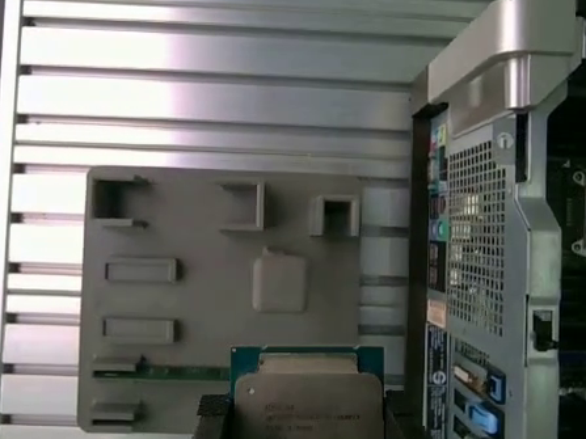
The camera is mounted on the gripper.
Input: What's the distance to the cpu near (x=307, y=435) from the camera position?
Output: 149 mm
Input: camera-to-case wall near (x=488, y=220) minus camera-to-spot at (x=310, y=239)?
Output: -110 mm
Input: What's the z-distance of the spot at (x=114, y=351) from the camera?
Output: 402 mm
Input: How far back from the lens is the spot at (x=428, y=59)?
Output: 432 mm
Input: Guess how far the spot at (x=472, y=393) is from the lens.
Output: 354 mm
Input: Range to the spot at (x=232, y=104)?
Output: 421 mm
